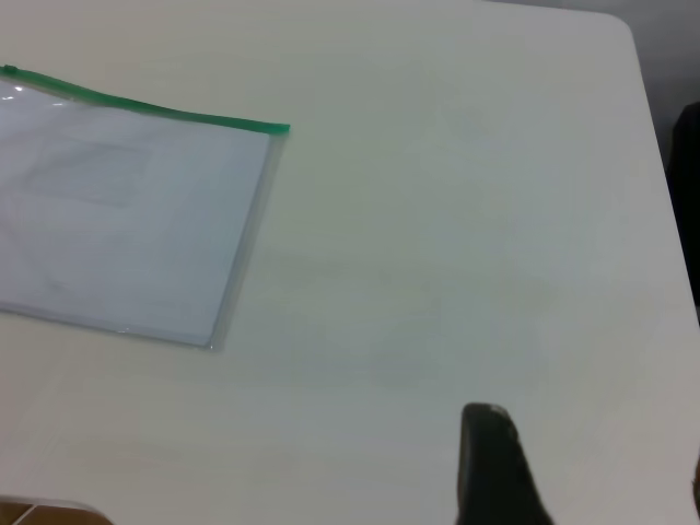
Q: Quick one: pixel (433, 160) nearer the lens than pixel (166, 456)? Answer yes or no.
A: no
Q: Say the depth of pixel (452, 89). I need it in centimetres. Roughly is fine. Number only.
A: 64
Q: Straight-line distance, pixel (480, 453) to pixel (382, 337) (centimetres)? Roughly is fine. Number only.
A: 40
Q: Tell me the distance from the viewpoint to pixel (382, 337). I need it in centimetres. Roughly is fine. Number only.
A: 51
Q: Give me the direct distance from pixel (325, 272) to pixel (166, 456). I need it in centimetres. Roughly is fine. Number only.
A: 18
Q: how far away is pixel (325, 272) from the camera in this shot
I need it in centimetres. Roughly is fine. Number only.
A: 53
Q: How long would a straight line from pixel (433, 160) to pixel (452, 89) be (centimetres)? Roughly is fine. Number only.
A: 9
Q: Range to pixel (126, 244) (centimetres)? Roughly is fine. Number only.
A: 54
